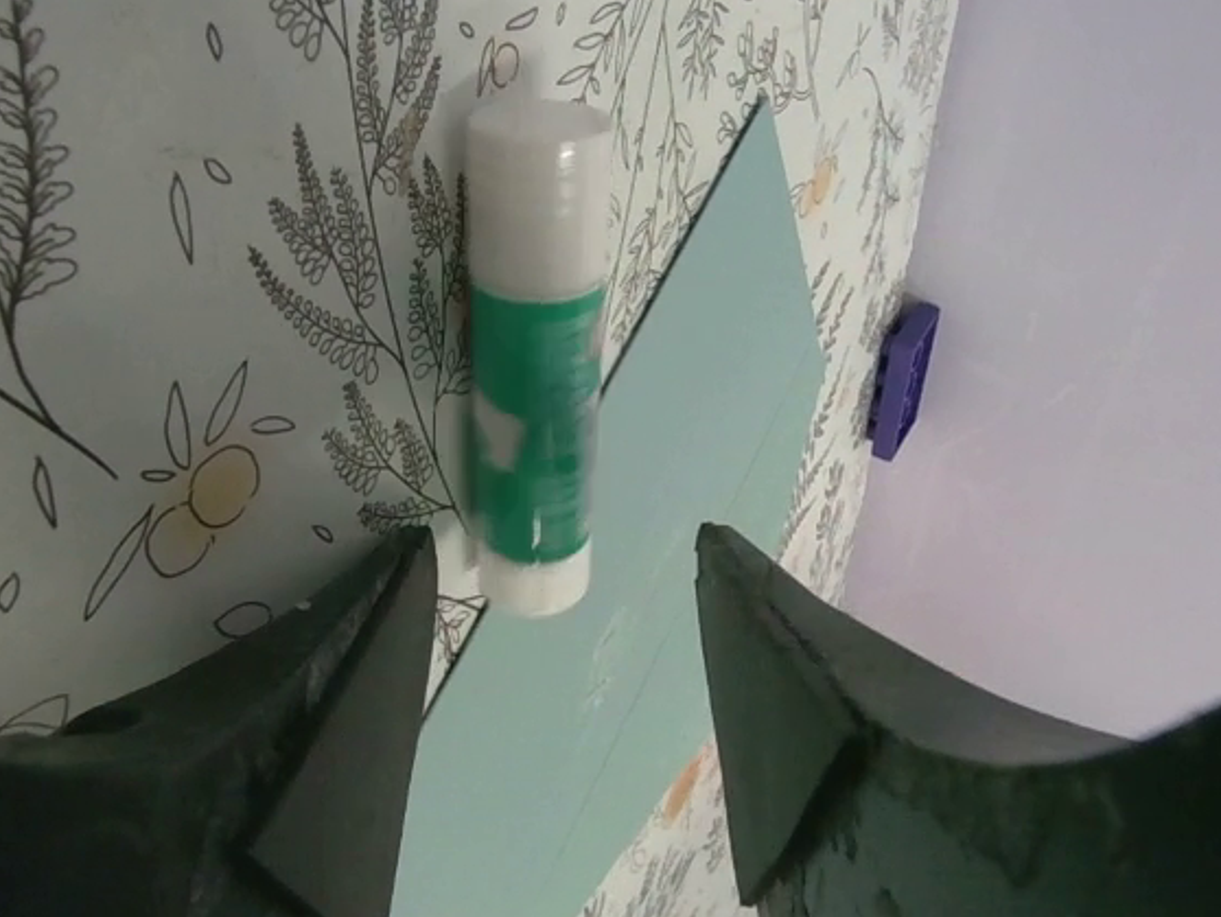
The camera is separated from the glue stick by 4.6 inches.
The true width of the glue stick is 0.7 inches.
